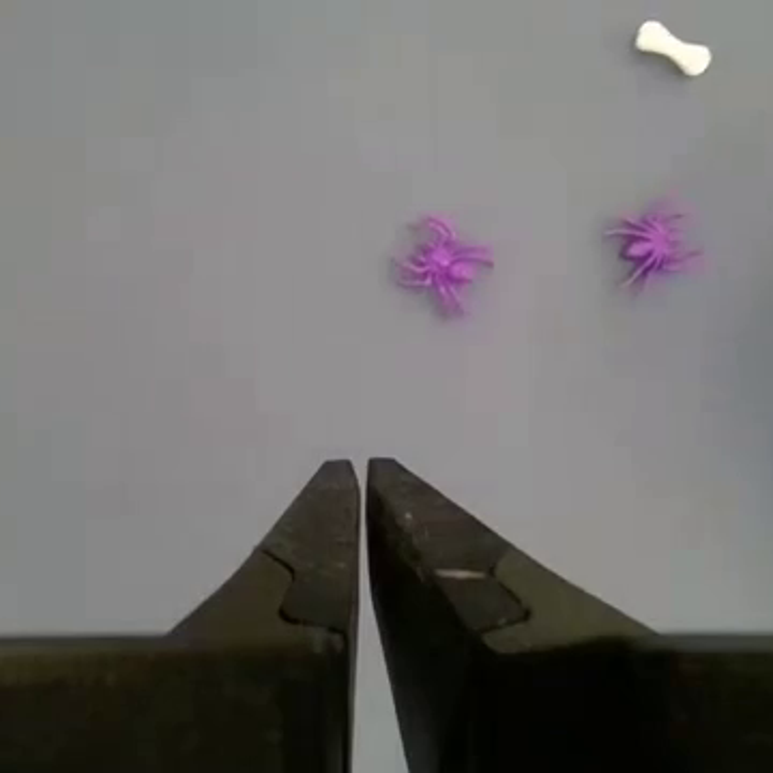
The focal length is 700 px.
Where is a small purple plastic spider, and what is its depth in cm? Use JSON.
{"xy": [436, 269], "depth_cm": 21.6}
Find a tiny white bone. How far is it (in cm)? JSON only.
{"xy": [658, 41], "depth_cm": 22.5}
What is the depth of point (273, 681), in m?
0.034
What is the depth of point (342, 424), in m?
0.212
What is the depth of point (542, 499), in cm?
22.2
